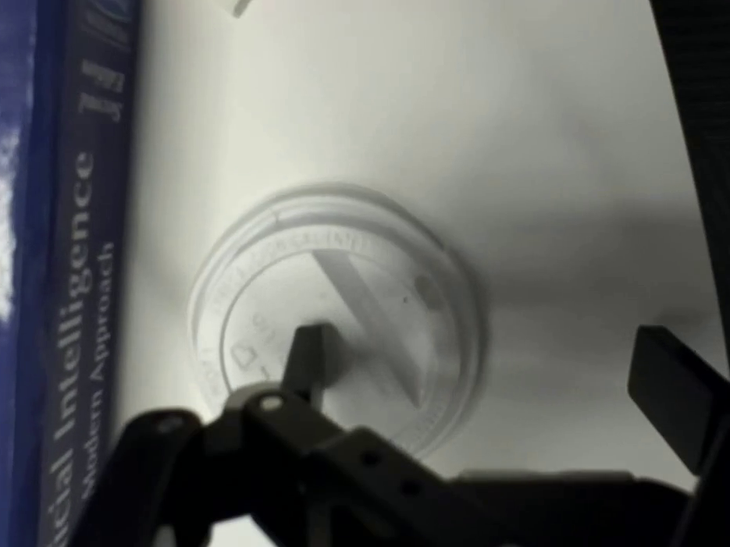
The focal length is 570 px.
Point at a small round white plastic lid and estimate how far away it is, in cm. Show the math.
Position in the image: (326, 259)
Opposite edges: (197, 279), (480, 342)
Size in pixels = √((480 - 197)² + (342 - 279)²) = 290 px
Real size ≈ 8.9 cm
Distance from the camera = focal length × real size / size in pixels = 570 × 8.9 / 290 = 17.5 cm
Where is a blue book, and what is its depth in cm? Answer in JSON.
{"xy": [0, 74], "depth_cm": 12.6}
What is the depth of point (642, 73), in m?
0.164
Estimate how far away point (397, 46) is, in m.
0.163
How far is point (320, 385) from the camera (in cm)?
14.2
